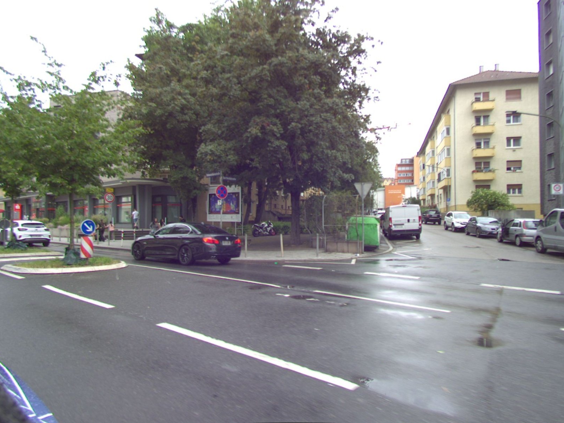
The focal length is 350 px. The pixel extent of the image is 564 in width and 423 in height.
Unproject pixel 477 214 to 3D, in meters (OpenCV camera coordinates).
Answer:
(25.39, 0.36, 44.62)

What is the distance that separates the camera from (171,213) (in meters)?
34.0

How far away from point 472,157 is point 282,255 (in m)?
39.6

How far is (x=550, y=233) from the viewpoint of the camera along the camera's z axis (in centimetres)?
1433

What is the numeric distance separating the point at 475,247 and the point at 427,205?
65892mm

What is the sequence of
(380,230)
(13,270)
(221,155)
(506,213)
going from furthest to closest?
1. (506,213)
2. (380,230)
3. (221,155)
4. (13,270)

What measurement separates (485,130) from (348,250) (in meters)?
38.5

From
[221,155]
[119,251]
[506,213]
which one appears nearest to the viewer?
[221,155]

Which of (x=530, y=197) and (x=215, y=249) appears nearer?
(x=215, y=249)

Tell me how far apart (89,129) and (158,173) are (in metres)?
14.3

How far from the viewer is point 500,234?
19853 mm

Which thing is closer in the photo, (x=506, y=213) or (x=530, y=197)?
(x=506, y=213)

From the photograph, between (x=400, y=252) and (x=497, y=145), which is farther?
(x=497, y=145)

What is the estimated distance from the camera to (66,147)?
1029cm

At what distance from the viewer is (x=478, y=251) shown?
15926 millimetres

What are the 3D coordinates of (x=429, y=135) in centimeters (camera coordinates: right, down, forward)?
(3073, -1546, 7215)

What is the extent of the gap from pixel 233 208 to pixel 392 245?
30.6 ft

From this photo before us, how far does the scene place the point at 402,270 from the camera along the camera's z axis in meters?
22.1

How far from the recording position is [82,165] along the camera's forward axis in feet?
34.2

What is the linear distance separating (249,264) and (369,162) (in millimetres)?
15214

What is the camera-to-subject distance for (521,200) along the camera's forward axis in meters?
43.2

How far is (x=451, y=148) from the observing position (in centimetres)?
4918

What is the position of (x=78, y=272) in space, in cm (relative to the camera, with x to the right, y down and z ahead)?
(-545, 159, 967)
